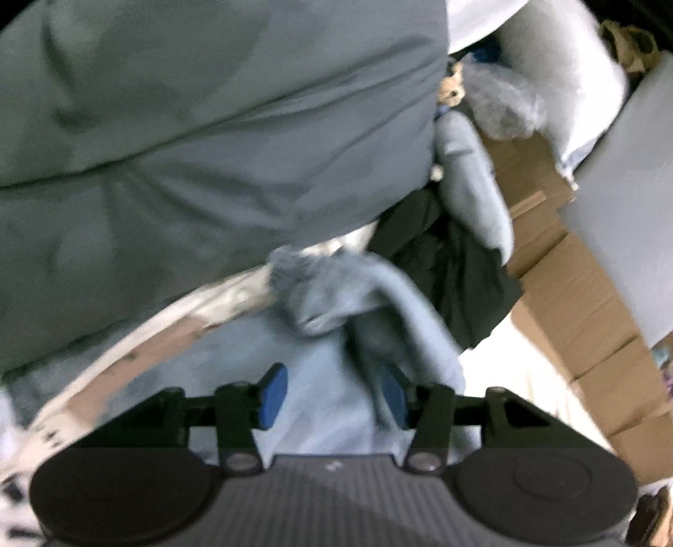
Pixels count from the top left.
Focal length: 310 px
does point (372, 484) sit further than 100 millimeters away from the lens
no
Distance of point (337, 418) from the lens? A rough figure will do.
300 millimeters
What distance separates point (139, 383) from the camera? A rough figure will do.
223 millimeters
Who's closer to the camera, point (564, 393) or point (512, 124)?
point (512, 124)
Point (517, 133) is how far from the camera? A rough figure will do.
451 millimeters
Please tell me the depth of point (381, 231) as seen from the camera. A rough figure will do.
424 millimeters
